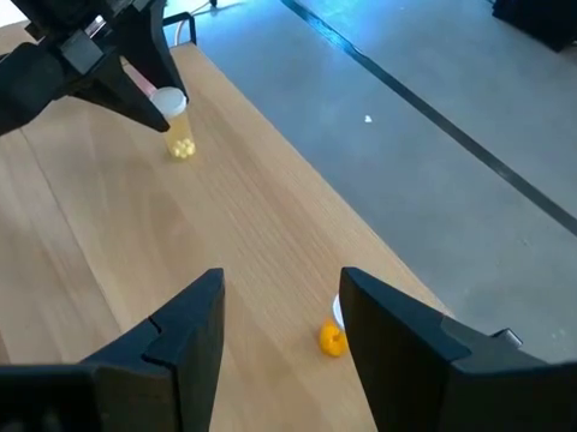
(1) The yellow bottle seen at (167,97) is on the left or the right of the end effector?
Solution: Should be left.
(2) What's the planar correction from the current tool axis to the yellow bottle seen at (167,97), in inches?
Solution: Go 2.9 inches left and 1.4 inches up.
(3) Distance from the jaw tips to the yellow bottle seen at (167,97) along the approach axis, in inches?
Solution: I'd say 8.2 inches.
